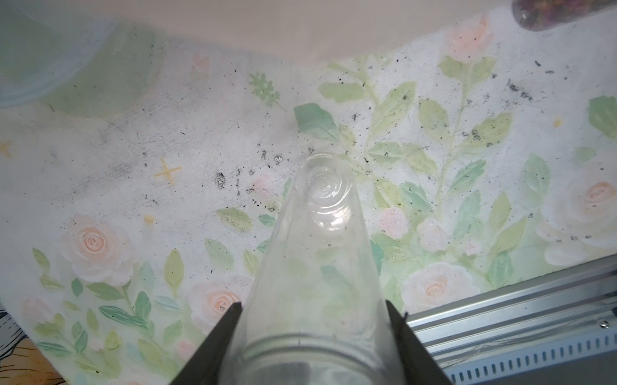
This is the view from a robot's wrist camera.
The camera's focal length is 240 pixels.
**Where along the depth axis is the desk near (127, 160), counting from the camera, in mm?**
269 millimetres

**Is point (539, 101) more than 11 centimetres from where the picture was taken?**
yes

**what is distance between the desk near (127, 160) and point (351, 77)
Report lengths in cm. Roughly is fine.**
26 centimetres

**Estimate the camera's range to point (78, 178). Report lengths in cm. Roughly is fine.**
28 centimetres

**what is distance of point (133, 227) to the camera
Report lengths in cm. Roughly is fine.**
30 centimetres

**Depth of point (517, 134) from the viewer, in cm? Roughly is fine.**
24 centimetres

